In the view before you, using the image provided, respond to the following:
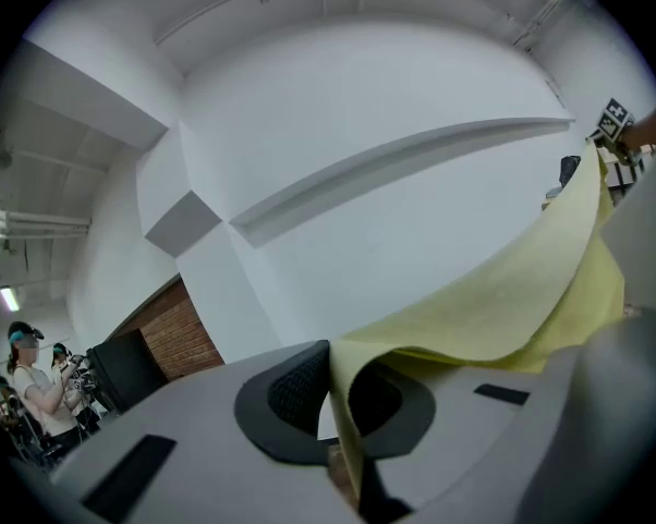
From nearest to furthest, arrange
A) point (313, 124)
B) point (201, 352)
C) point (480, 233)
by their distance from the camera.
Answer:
point (313, 124) < point (480, 233) < point (201, 352)

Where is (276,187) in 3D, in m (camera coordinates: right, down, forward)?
(-0.227, -0.326, 0.666)

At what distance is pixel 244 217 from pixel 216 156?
375 millimetres

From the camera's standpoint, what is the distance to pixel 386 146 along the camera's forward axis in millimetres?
659

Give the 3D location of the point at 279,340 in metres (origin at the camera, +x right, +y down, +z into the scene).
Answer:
(-0.225, 0.365, 0.703)

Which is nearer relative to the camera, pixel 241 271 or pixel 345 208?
pixel 241 271

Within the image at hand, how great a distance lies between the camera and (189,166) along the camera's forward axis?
1.712ft

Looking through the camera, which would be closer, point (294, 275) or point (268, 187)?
point (268, 187)

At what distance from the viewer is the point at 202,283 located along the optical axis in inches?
27.80

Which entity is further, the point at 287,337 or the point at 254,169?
the point at 287,337

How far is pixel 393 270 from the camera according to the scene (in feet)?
2.75

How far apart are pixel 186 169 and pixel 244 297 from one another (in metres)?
0.63

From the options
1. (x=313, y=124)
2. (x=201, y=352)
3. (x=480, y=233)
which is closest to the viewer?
(x=313, y=124)

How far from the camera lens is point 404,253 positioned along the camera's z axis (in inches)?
32.49

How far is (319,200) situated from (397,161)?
483 millimetres

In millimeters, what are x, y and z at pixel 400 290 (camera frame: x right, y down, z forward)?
(396, 156, 847)

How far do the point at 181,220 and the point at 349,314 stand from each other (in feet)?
3.16

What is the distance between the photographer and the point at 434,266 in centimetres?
82.0

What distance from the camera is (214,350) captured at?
96.3cm

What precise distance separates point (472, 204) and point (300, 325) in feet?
4.12

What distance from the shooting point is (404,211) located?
2.635 ft

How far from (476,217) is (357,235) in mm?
755

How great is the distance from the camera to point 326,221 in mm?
837
